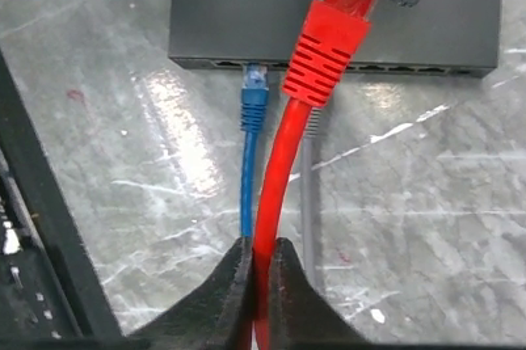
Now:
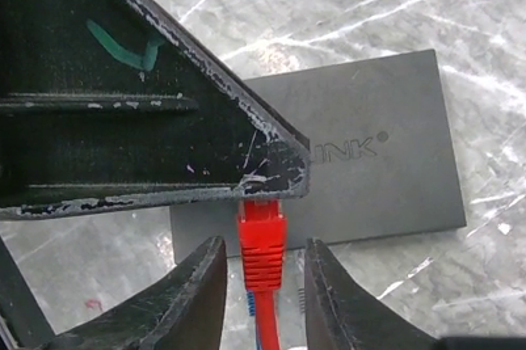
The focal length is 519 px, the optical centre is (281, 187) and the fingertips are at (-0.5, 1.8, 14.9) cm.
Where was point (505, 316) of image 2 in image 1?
[513, 179]
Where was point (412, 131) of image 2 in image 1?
out of view
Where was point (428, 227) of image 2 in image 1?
[454, 62]
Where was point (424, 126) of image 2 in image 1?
out of view
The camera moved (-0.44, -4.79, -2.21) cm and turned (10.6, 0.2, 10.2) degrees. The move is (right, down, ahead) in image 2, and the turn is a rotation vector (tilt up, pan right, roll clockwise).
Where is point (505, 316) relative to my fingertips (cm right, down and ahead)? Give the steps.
In image 1: (513, 179)
Lens distortion: small
With the camera's turn undone = (513, 179) rotated by (-10.6, -0.2, -10.2) degrees = (516, 234)
Shift in y = 234 - 316 = -82 px
Pixels from centre = 234 - 187 = 47 px
Depth = (focal length * move down - pixels from centre * move ahead) / shift = (519 * (-4.79) - 47 * (-2.21)) / (-82) = (-2486.01 - (-103.87)) / (-82) = -2382.14 / (-82) = 29.1 cm
Right of the camera: about 12.7 cm
Down from the camera: about 7.3 cm
From the fingertips = (right, down, depth) - fingertips = (12.7, 7.3, 29.1) - (-0.5, 1.8, 14.9) = (13.2, 5.5, 14.2) cm
Between the fingers? no
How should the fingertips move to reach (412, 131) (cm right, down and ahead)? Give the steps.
In image 1: out of view, so can't triangulate
Depth by eye: about 27.9 cm
Right of the camera = (x - centre x) * depth / focal length = (412 - 281) * 27.9 / 519 = 7.0 cm
Down from the camera = (y - centre y) * depth / focal length = (131 - 187) * 27.9 / 519 = -3.0 cm
From the fingertips = (right, down, depth) - fingertips = (7.0, -3.0, 27.9) - (-0.5, 1.8, 14.9) = (7.5, -4.8, 13.0) cm
Between the fingers? no
